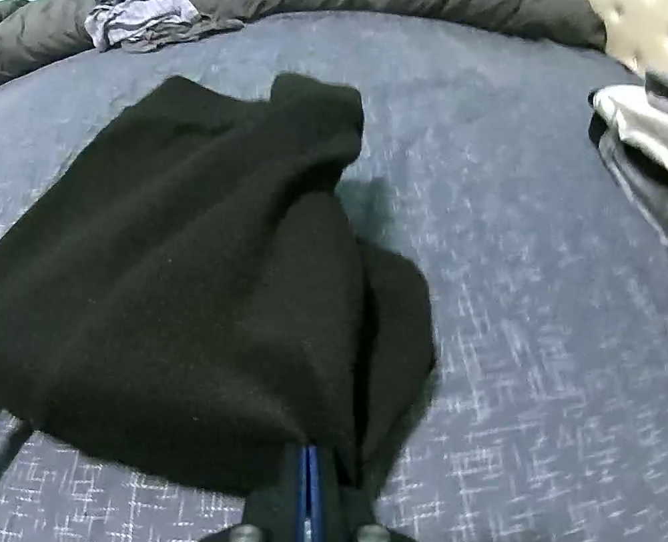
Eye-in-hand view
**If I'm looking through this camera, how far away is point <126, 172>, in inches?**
8.0 in.

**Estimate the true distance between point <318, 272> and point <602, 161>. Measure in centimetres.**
Close to 40.5 cm.

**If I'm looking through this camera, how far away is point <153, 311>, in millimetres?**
Looks like 140 mm.

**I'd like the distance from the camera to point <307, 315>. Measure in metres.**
Approximately 0.147 m.

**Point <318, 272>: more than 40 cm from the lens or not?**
no

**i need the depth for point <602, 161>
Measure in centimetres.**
The depth is 38.3 cm.

